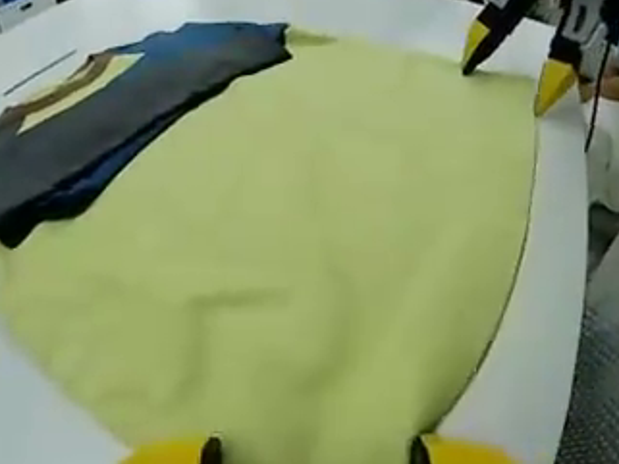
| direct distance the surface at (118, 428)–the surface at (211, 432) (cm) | 3.6 |
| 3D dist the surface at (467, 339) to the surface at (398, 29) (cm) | 37.3 |
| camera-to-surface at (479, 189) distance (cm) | 20.8 |
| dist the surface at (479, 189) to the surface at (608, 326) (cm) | 10.0 |
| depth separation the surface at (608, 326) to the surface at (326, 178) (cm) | 6.3 |
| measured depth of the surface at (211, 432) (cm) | 12.2 |
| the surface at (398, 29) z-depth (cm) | 40.5 |
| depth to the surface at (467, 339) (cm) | 14.6 |
